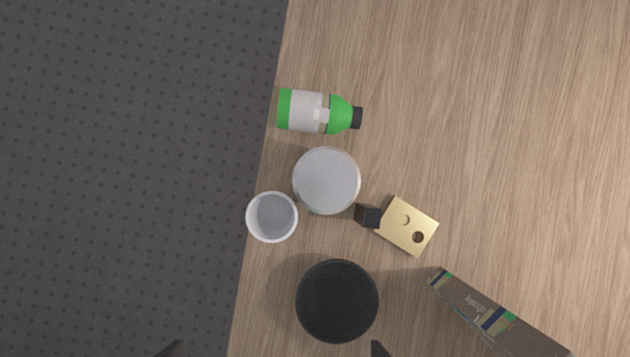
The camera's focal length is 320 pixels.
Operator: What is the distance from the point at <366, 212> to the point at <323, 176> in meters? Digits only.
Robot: 0.083
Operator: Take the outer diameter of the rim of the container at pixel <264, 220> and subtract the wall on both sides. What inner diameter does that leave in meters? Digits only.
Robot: 0.056
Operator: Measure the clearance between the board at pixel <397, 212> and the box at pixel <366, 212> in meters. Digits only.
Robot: 0.010
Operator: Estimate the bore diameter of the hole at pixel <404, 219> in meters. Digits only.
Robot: 0.016
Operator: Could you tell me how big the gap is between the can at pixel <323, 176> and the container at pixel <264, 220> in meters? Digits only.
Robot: 0.009
